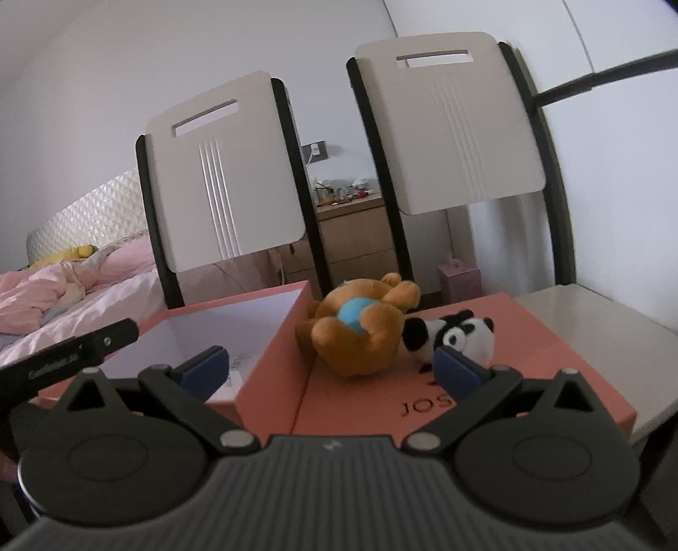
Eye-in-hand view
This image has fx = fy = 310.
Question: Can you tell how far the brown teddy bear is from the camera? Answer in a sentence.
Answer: The estimated depth of the brown teddy bear from the camera is 31.2 cm.

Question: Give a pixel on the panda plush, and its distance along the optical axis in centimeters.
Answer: <466, 337>, 26.9 cm

